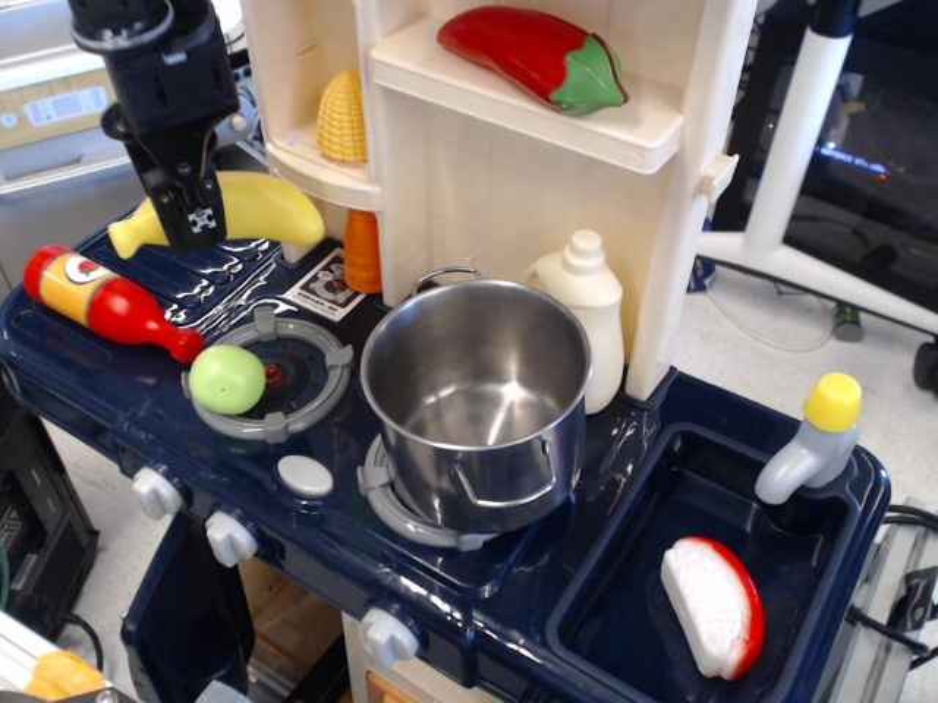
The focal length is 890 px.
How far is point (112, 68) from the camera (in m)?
0.36
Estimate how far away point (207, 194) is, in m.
0.39
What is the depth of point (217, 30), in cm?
36.1
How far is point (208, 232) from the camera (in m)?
0.42
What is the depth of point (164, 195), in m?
0.38
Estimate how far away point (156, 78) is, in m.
0.36
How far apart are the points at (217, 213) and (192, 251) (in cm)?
2.9
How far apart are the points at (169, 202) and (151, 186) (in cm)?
1.0
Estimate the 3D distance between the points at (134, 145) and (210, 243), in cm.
5.6
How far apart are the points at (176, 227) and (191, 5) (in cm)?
9.5
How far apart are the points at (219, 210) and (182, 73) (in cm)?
6.2
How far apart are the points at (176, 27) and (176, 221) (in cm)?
8.4
